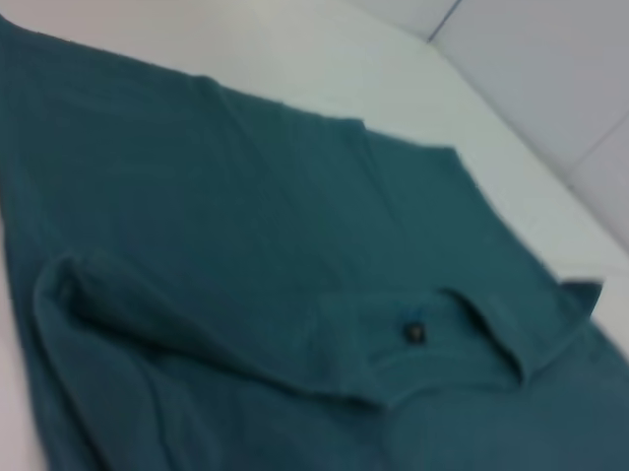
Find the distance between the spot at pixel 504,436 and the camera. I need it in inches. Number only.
15.7

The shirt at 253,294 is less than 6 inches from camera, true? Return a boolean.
false

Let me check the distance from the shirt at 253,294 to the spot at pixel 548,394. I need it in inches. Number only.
9.7

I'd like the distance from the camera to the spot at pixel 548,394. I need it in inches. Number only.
18.4

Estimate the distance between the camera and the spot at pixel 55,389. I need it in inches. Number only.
9.9

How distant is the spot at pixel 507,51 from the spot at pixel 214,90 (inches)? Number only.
27.4

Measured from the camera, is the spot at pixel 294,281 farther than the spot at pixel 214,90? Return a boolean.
false

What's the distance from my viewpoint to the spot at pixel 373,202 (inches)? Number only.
21.5

